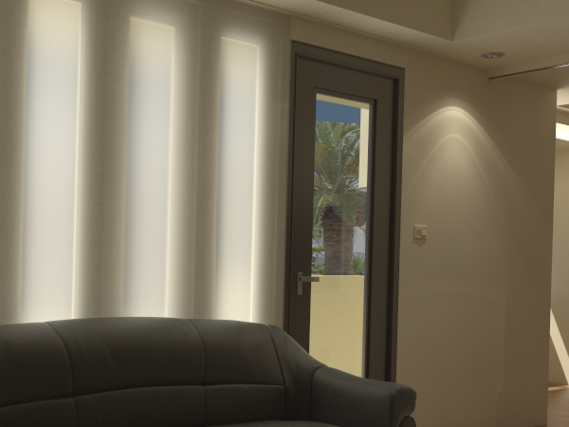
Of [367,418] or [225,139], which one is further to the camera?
[225,139]

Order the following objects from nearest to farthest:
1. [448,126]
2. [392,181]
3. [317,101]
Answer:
[317,101]
[392,181]
[448,126]

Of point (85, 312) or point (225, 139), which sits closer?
point (85, 312)

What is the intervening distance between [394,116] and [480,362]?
190 centimetres

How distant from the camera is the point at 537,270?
21.5 ft

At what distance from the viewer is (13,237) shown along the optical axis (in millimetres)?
3675

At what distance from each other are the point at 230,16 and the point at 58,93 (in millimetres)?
1143

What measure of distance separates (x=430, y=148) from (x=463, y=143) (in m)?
0.37

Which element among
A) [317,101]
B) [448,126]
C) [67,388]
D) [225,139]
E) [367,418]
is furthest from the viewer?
[448,126]

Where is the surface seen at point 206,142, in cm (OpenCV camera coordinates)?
(-41, -37, 442)

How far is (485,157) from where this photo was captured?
6.12 m

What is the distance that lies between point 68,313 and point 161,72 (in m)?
1.30

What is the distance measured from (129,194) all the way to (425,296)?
2387 millimetres

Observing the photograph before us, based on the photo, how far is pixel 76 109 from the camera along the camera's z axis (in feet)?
12.8

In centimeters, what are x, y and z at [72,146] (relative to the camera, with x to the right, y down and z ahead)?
(-99, -31, 389)

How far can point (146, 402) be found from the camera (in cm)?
359

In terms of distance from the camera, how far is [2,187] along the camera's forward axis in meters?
3.65

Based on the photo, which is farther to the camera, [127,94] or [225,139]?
[225,139]

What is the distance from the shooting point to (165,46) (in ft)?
14.0

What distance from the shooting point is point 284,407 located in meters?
4.15

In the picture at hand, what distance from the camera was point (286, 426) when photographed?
369 centimetres

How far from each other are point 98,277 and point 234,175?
3.27 ft

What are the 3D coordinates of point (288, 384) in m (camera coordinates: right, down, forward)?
(0.02, 0.86, 4.18)
